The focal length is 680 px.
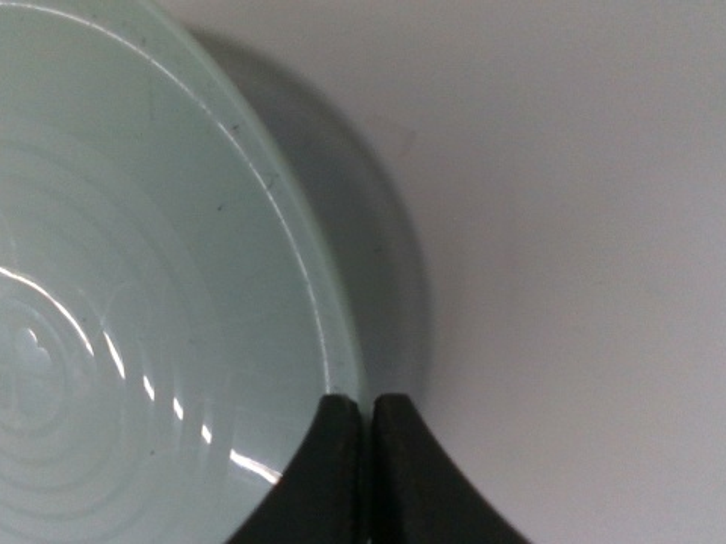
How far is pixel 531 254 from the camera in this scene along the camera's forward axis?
21.0cm

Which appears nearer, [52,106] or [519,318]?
[52,106]

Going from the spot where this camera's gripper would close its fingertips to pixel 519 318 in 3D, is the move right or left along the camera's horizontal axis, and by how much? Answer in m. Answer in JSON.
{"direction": "right", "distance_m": 0.048}

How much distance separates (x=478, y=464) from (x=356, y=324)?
60 mm

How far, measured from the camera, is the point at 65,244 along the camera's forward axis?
15.7 centimetres

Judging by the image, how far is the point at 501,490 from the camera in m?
0.22

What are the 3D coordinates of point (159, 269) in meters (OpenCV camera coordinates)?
(-0.047, -0.001, 0.154)

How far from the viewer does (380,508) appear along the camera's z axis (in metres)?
0.10

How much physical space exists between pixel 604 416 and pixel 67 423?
0.15 m

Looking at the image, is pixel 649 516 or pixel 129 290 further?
pixel 649 516

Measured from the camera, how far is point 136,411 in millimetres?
160

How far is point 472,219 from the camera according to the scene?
0.690 ft

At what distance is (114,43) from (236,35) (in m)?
0.07

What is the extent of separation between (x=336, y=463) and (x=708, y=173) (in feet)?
0.51

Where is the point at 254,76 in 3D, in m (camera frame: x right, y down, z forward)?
(-0.033, -0.060, 0.208)

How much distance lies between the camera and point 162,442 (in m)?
0.16

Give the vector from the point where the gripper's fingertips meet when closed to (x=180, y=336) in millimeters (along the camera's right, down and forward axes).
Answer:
(-42, -16, 37)

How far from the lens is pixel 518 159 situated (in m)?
0.21

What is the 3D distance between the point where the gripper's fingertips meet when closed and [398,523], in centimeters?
3.4

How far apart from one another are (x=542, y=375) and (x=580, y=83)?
0.09 m

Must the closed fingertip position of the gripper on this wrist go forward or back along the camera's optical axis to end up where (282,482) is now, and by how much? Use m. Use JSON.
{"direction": "back", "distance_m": 0.032}

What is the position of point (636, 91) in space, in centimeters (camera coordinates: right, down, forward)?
(7.7, -5.1, 19.9)

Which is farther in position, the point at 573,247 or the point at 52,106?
the point at 573,247

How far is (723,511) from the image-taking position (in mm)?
212
